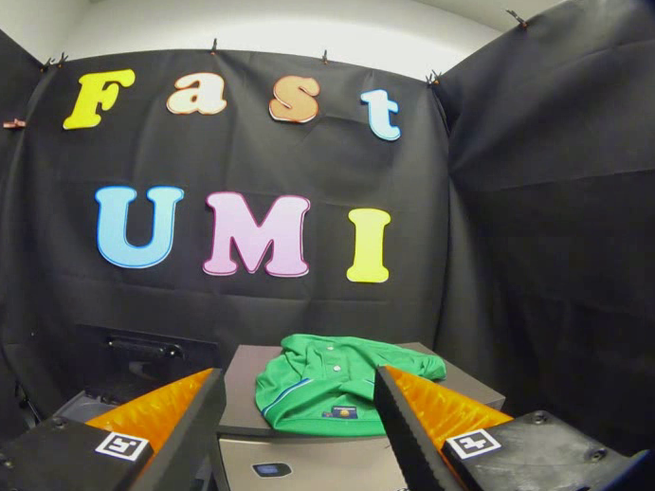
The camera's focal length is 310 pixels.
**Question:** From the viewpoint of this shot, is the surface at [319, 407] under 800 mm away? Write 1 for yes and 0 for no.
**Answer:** 1

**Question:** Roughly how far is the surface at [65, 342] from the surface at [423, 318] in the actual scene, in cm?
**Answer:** 137.0 cm

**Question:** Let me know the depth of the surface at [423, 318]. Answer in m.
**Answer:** 1.137 m

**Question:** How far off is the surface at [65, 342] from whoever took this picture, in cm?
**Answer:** 77.7 cm

